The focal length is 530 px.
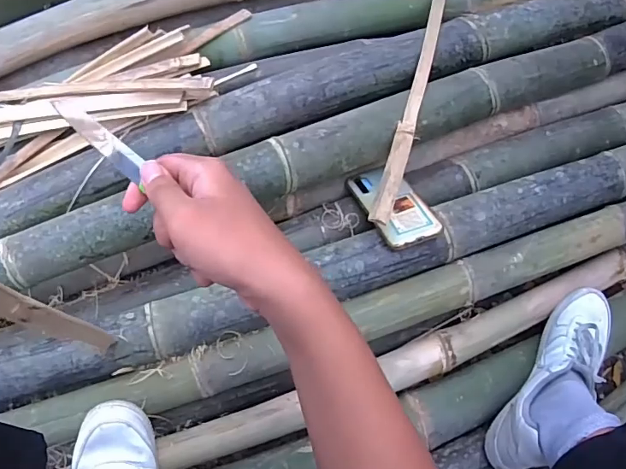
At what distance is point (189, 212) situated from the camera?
0.304 meters

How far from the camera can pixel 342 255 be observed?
636 mm

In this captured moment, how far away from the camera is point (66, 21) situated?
689 mm

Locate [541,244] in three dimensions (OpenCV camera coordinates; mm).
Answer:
(329, 3, 694)

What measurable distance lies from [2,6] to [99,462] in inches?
29.55

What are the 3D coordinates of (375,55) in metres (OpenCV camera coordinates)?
(0.105, -0.252, 0.726)

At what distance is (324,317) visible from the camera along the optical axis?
0.316 meters

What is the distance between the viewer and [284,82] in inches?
27.49

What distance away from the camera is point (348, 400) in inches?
12.60

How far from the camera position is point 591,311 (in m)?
0.664

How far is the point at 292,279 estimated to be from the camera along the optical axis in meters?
0.312

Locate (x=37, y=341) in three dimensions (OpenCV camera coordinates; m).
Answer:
(-0.337, 0.132, 0.576)

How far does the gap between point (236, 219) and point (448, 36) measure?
0.595 metres

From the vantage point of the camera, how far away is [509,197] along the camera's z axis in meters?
0.686
